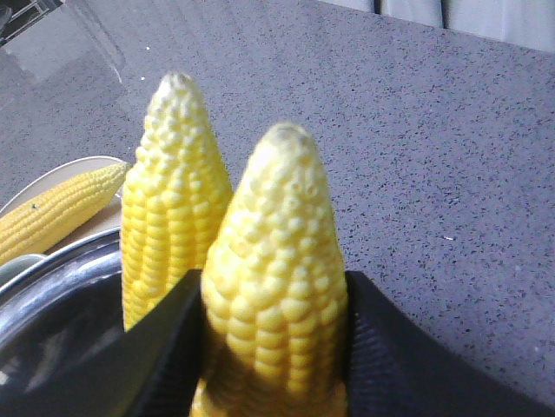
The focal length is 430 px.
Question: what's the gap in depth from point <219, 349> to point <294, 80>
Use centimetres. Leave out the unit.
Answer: 37.8

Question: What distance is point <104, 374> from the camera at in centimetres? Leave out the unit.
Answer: 6.9

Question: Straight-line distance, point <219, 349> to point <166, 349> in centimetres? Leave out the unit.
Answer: 2.6

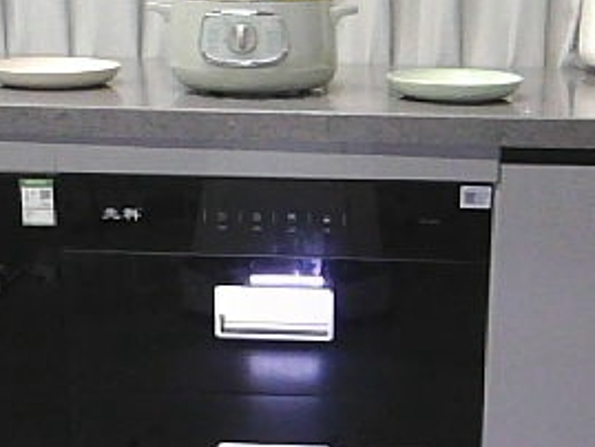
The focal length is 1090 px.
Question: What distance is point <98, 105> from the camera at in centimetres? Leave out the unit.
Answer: 148.6

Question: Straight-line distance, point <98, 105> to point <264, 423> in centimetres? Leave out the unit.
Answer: 49.6

